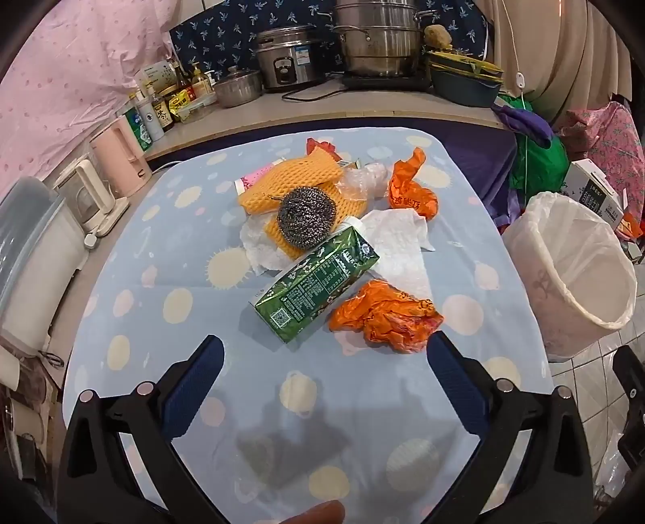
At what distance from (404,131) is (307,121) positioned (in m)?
0.232

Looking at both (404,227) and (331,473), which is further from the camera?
(404,227)

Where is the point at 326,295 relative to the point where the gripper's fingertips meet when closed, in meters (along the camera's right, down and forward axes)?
(0.003, -0.006, 0.083)

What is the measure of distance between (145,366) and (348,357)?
235 millimetres

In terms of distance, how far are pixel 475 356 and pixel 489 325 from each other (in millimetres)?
40

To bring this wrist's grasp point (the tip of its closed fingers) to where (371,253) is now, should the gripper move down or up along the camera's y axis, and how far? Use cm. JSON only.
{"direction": "up", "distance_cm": 4.3}

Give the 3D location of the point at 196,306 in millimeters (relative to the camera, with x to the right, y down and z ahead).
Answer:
(-151, 53, 265)

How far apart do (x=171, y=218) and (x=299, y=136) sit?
31.8 centimetres

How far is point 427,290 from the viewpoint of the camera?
0.757ft

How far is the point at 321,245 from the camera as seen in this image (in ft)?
0.753

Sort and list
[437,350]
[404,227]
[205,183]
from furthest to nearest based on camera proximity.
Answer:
[205,183] → [404,227] → [437,350]

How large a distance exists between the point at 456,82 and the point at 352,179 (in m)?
0.532

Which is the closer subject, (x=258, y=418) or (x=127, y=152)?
(x=258, y=418)

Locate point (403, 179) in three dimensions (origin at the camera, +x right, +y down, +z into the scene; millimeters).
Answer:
(97, -99, 279)

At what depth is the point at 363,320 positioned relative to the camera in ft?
0.697

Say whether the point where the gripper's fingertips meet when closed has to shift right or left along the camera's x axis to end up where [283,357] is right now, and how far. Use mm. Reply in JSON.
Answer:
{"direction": "left", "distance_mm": 37}

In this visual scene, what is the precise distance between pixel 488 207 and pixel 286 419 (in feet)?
2.937

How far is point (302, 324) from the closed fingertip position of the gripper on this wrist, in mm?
78

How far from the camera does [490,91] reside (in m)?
0.448

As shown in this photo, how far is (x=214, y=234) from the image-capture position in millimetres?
337

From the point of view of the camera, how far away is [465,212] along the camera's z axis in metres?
0.309

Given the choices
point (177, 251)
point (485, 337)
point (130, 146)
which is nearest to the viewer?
point (485, 337)

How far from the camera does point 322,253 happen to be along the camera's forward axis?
218mm

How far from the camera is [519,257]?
25.7cm

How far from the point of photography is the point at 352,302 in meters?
0.220

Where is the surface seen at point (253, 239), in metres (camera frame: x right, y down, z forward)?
(-0.085, -0.027, 0.296)

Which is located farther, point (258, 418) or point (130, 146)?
point (130, 146)
